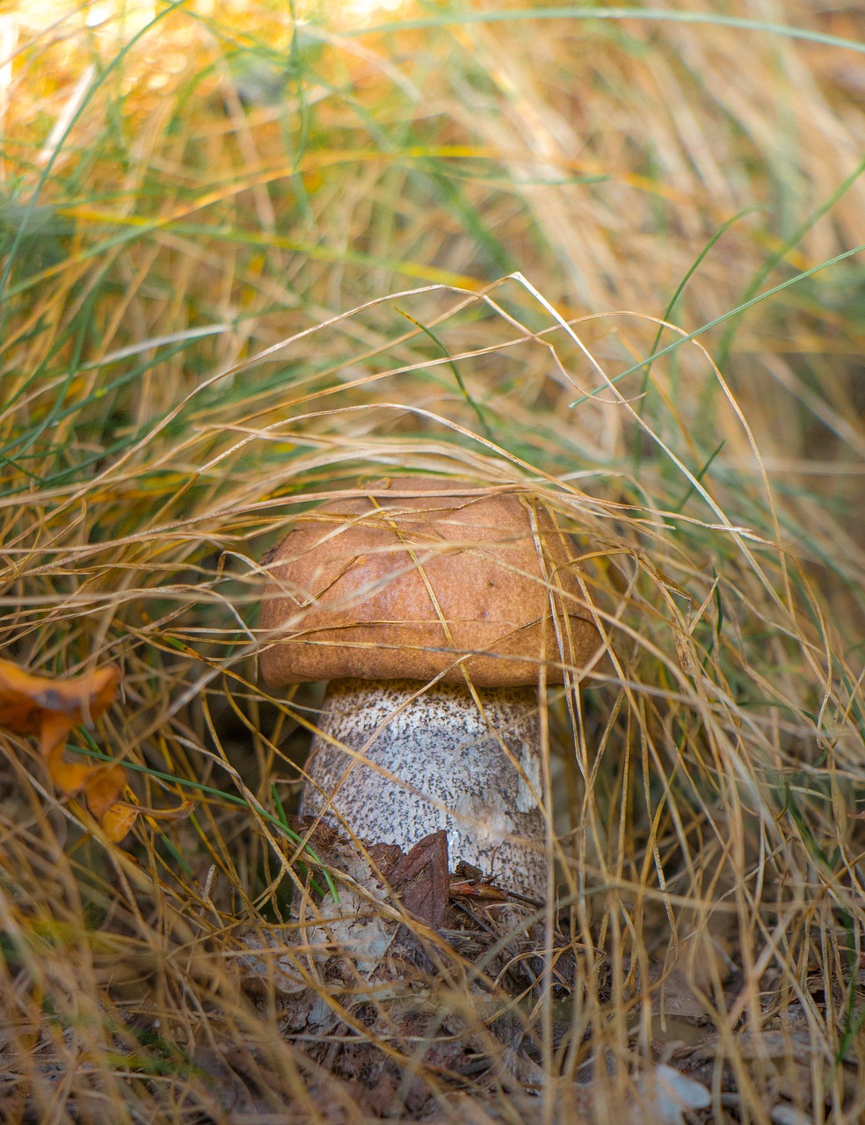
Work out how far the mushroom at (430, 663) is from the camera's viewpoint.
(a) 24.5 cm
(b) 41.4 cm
(a) 24.5 cm

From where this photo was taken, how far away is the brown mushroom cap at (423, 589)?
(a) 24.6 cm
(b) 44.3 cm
(a) 24.6 cm

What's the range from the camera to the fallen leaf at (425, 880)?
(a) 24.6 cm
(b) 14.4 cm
(a) 24.6 cm

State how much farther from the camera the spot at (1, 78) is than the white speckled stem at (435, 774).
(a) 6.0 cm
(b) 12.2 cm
(a) 6.0 cm

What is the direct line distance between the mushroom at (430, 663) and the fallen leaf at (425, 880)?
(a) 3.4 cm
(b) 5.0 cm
(b) 5.0 cm

